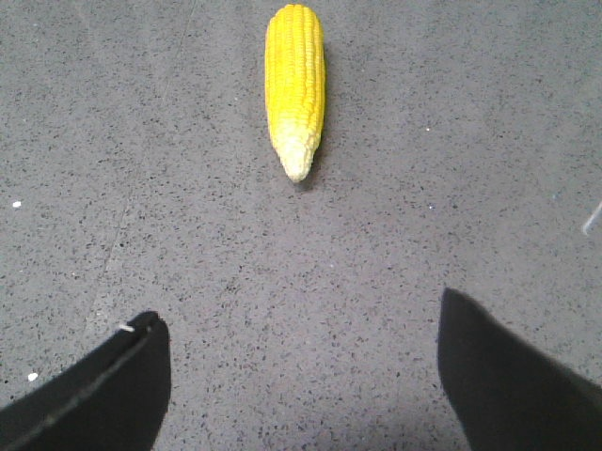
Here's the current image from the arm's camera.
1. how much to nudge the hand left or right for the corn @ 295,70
left: 0.3 inches
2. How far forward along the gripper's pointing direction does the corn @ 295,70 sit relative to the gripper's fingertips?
10.8 inches
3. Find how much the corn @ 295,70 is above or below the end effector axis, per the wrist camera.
up: 1.9 inches
